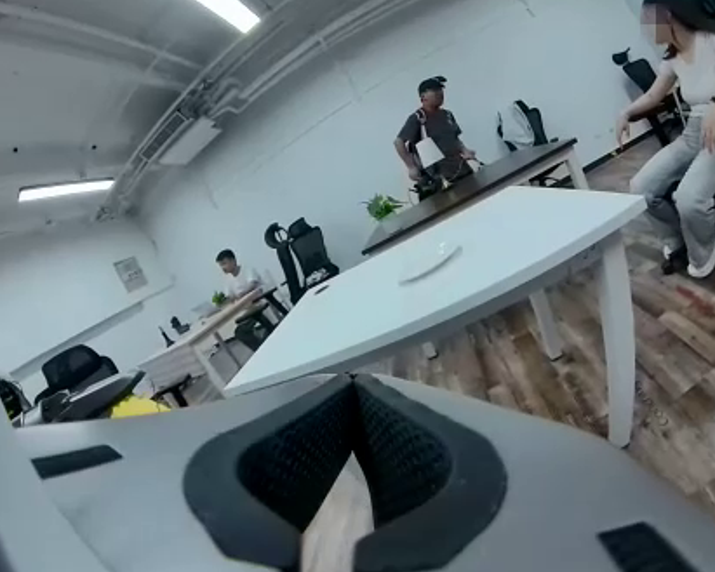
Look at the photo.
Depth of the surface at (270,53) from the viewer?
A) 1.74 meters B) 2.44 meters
B) 2.44 meters
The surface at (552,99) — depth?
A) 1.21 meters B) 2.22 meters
B) 2.22 meters
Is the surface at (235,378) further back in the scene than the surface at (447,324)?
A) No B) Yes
B) Yes
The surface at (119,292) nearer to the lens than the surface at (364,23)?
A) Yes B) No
B) No
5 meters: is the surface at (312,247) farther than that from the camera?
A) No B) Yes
A) No
